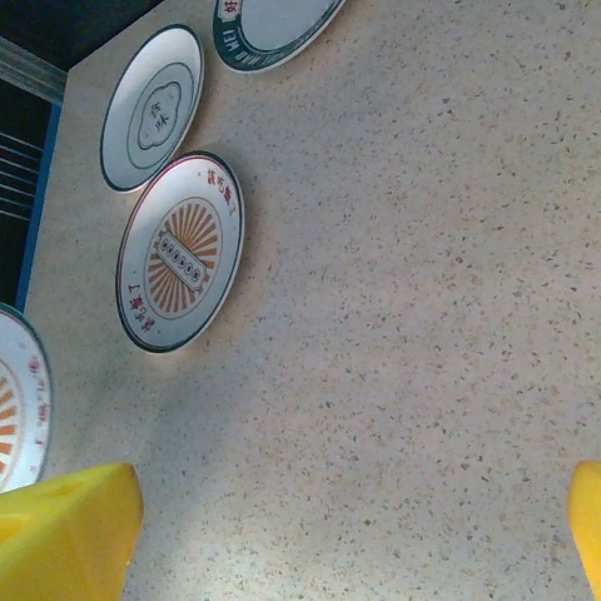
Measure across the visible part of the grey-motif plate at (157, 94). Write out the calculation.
True span ≈ 18.0 cm
Edge pixels: (115, 188), (188, 27)
Span in the image = √((188 − 115)² + (188 − 27)²) = 177 px
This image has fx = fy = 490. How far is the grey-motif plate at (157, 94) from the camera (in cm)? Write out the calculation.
Distance from the camera = focal length × true span ÷ span in the image = 490 × 18.0 ÷ 177 = 49.8 cm
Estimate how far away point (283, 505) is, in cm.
32.3
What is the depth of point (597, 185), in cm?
24.3
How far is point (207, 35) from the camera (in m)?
0.489
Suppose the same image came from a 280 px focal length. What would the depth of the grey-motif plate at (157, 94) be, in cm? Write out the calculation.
Distance from the camera = focal length × true span ÷ span in the image = 280 × 18.0 ÷ 177 = 28.5 cm
